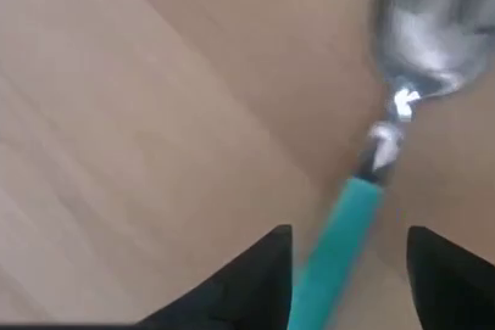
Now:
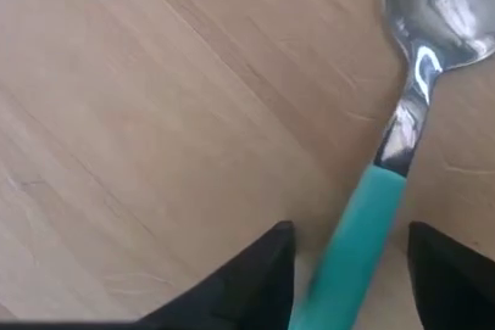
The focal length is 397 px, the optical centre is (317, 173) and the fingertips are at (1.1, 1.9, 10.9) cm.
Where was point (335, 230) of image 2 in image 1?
[322, 233]
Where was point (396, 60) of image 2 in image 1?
[378, 90]
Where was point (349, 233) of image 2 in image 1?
[332, 235]
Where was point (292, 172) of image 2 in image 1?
[284, 183]
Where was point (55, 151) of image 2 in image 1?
[89, 170]
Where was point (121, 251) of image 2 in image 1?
[141, 258]
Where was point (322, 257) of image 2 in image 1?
[310, 255]
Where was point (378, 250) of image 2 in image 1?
[356, 250]
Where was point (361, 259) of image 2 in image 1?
[341, 259]
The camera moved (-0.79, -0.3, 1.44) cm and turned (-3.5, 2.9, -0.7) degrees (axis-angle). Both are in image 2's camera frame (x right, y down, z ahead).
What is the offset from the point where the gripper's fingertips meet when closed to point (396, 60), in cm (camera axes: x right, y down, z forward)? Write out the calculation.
Same point in image 1: (378, 90)
Lens distortion: small
Without the rotation = (378, 90) rotated by (3.5, -2.9, 0.7) degrees = (359, 66)
Shift in x = 359 − 396 = -37 px
Pixels from centre = 359 − 317 = 42 px
Depth = (focal length × move right − pixels from centre × move ahead) ÷ shift = (397 × (-0.79) − 42 × 1.44) ÷ (-37) = (-313.63 − 60.48) ÷ (-37) = -374.11 ÷ (-37) = 10.1 cm
Right of the camera = (x − centre x) × depth ÷ focal length = (396 − 317) × 10.1 ÷ 397 = 2.0 cm
Down from the camera = (y − centre y) × depth ÷ focal length = (60 − 173) × 10.1 ÷ 397 = -2.9 cm
From the fingertips = (right, down, depth) − fingertips = (2.0, -2.9, 10.1) − (1.1, 1.9, 10.9) = (0.9, -4.8, -0.8) cm
Between the fingers? no
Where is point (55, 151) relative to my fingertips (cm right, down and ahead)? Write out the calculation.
Same point in image 1: (89, 170)
Lens distortion: small
Without the rotation = (89, 170) rotated by (3.5, -2.9, 0.7) degrees = (61, 142)
Shift in y = 142 − 151 = -9 px, too small to triangulate
Depth by eye ≈ 9.9 cm
Right of the camera = (x − centre x) × depth ÷ focal length = (55 − 317) × 9.9 ÷ 397 = -6.5 cm
Down from the camera = (y − centre y) × depth ÷ focal length = (151 − 173) × 9.9 ÷ 397 = -0.5 cm
From the fingertips = (right, down, depth) − fingertips = (-6.5, -0.5, 9.9) − (1.1, 1.9, 10.9) = (-7.6, -2.4, -1.0) cm
Between the fingers? no
